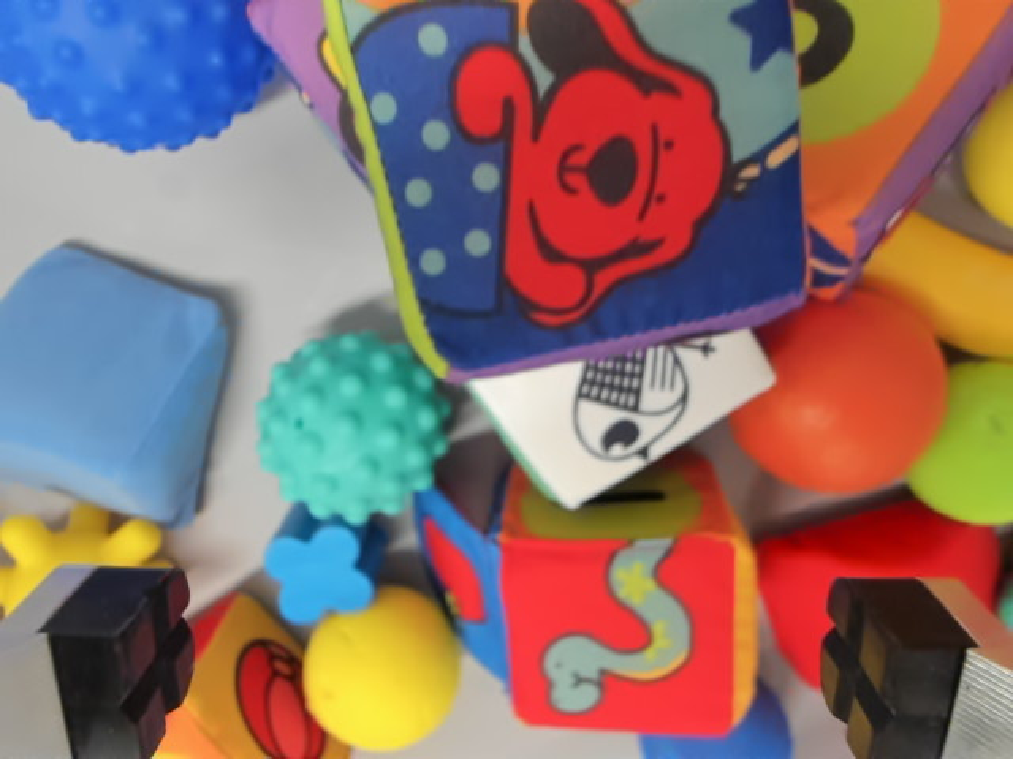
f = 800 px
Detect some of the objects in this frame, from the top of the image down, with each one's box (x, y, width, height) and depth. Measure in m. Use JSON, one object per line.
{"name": "blue spiky ball", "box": [0, 0, 274, 152], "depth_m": 0.219}
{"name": "yellow knobbed toy", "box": [864, 213, 149, 144], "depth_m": 0.275}
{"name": "blue dog cloth cube", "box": [0, 247, 228, 280], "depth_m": 0.284}
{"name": "red-orange ball", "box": [731, 291, 216, 202], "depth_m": 0.252}
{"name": "teal spiky ball", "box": [258, 334, 192, 191], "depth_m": 0.262}
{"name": "green ball", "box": [909, 361, 104, 164], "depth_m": 0.277}
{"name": "yellow knobbed toy", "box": [0, 504, 161, 111], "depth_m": 0.295}
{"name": "blue flower-shaped toy", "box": [264, 504, 124, 121], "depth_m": 0.303}
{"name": "yellow ball", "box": [304, 587, 157, 164], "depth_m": 0.300}

